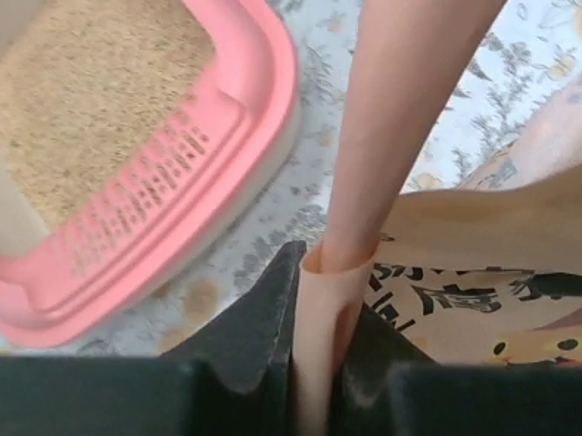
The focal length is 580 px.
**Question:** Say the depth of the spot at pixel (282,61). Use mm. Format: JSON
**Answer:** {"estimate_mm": 337}

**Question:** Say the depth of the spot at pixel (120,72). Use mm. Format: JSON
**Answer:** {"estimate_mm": 472}

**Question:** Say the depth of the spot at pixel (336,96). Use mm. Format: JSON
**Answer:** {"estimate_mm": 412}

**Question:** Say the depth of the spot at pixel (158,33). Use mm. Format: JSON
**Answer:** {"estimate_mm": 471}

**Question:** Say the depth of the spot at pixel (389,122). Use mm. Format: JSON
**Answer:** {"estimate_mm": 73}

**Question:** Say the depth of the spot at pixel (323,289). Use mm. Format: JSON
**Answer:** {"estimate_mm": 85}

